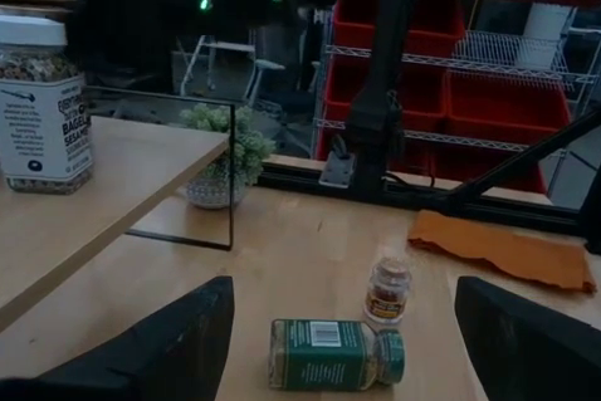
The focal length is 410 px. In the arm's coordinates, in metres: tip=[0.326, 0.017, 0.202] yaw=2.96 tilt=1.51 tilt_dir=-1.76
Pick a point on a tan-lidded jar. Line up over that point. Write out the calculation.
Tan-lidded jar: pixel (389, 283)
Where the gripper would land: below the picture
Error right in the picture ≈ 0.082 m
Error up in the picture ≈ 0.249 m
Picture right, in the arm's axes = (cos(yaw), sin(yaw)) = (cos(2.96), sin(2.96)) = (-0.984, 0.181)
Picture up, in the arm's axes = (-sin(yaw), cos(yaw)) = (-0.181, -0.984)
Move = error right × picture right + error up × picture up = 0.082 × (-0.984, 0.181) + 0.249 × (-0.181, -0.984) = (-0.126, -0.230) m
Goal = tip + move = (0.326, 0.017) + (-0.126, -0.230) = (0.200, -0.213) m
Length of the move = √((-0.126)² + (-0.230)²) = 0.262 m
Lined up before the move (within 0.02 m)? 0.262 ≥ 0.02, so no
